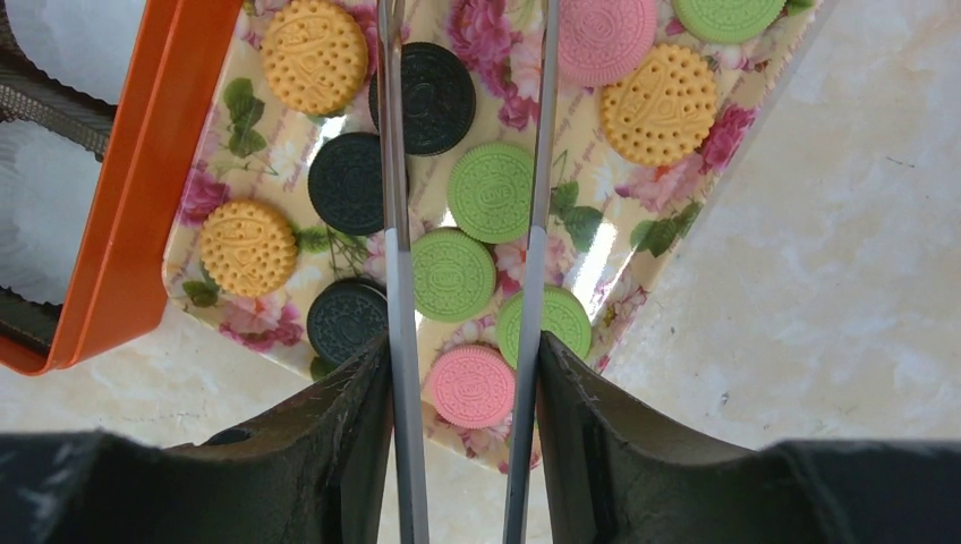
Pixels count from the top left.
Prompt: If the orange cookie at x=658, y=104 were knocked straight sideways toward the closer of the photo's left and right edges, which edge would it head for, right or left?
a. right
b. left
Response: a

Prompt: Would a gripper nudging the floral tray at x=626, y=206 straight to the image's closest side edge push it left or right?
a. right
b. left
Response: a

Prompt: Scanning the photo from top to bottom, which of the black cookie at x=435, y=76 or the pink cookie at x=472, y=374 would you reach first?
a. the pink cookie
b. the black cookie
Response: b

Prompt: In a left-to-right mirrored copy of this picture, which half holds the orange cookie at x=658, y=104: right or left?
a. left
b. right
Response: a

